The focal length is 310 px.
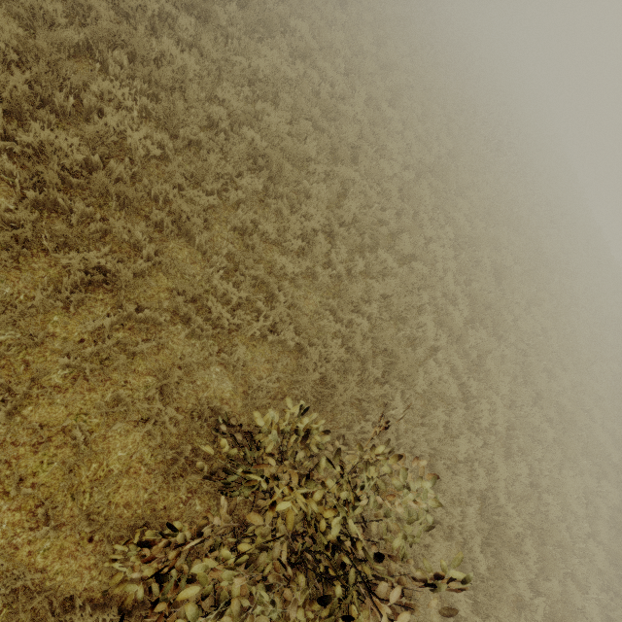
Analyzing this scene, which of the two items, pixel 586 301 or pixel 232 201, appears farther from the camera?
pixel 586 301

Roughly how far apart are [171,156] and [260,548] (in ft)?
20.4

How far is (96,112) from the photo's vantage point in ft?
17.1

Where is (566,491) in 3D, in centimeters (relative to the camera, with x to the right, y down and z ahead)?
(670, 473, 816)

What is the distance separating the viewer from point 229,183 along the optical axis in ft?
20.3

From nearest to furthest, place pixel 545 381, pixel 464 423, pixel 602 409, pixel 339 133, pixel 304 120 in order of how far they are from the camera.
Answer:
pixel 464 423 < pixel 304 120 < pixel 339 133 < pixel 545 381 < pixel 602 409

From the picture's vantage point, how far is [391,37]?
16625mm

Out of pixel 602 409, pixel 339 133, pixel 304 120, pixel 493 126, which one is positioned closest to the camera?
pixel 304 120

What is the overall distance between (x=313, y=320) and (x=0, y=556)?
16.2 feet

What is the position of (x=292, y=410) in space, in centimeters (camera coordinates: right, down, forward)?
(-21, 111, 346)

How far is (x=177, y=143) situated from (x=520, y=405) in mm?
11565

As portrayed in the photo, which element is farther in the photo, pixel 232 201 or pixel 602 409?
pixel 602 409

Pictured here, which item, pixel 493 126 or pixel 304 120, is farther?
pixel 493 126

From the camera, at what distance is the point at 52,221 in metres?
4.41

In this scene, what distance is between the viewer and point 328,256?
7.43m

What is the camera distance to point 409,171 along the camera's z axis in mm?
11328

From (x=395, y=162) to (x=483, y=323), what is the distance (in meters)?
6.24

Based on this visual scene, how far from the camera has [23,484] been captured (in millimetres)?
3275

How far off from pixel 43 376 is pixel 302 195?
5.71 meters

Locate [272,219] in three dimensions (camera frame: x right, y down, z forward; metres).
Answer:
(-0.78, -1.87, 6.34)

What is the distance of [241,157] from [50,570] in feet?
22.9

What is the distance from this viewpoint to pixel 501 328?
1035cm

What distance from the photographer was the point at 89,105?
204 inches
